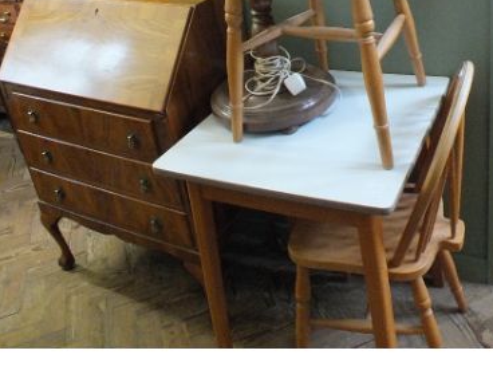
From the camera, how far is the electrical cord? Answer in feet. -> Roughly 7.9 feet from the viewpoint.
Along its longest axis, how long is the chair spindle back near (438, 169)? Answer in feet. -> That's around 1.6 feet.
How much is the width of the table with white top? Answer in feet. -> Just about 2.1 feet.
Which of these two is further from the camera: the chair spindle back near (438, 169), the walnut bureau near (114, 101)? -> The walnut bureau, it's more distant.
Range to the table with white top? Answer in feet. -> It's roughly 7.1 feet from the lens.
